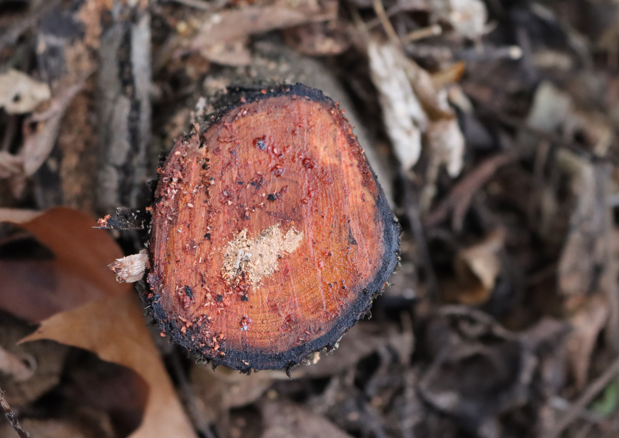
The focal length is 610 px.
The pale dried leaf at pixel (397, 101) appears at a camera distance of 16 centimeters.
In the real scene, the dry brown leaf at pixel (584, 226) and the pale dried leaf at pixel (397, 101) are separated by 8 centimeters, point to point.
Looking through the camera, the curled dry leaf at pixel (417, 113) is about 17 centimeters away.
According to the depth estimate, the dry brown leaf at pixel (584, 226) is 20 centimeters from the camera.
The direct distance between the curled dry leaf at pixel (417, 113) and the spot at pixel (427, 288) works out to 6 centimeters.
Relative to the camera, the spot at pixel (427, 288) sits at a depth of 19 centimeters.
